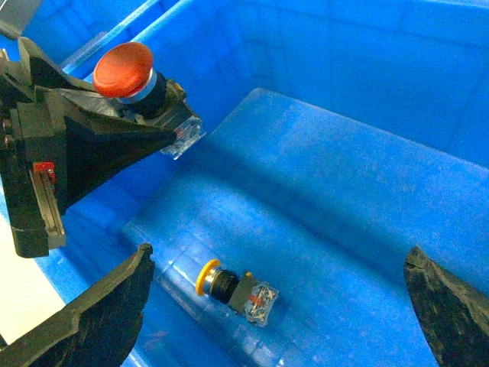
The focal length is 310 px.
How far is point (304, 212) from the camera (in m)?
0.343
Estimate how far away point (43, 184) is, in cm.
13.2
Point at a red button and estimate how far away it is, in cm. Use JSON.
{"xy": [121, 73], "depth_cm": 16.7}
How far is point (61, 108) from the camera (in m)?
0.135
